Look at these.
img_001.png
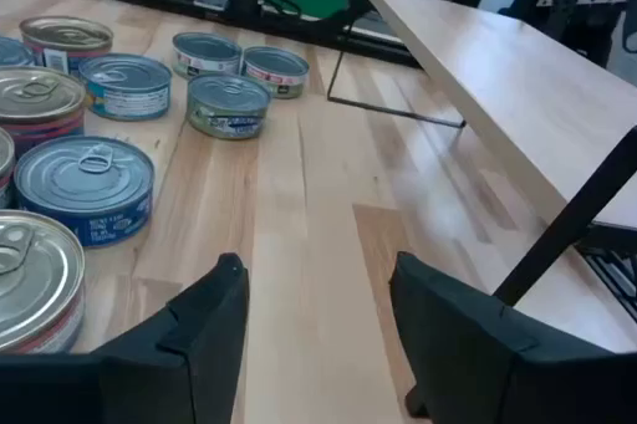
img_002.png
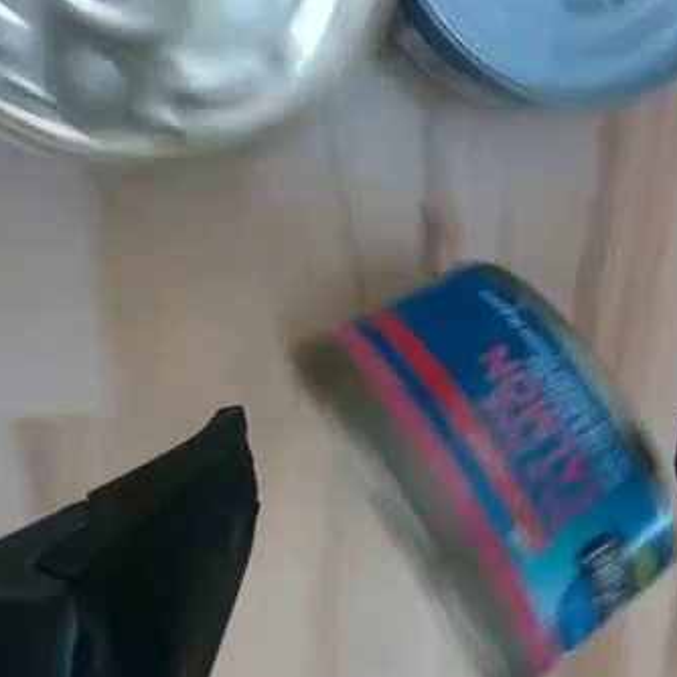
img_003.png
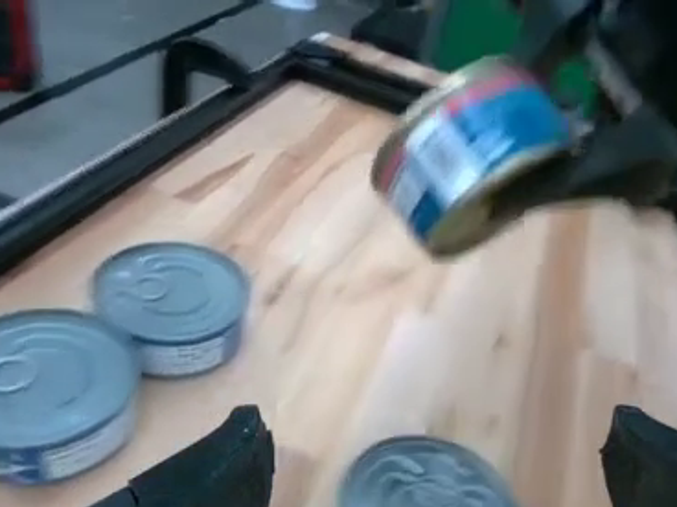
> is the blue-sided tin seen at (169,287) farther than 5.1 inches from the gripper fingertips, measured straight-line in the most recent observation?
Yes.
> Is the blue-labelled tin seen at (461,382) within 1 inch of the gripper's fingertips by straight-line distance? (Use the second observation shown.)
Yes.
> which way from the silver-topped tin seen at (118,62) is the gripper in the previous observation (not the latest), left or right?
Right.
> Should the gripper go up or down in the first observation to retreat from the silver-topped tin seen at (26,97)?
Down.
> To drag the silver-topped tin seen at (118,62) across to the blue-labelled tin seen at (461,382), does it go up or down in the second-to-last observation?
Down.
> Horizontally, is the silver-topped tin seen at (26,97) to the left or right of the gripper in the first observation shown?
Left.
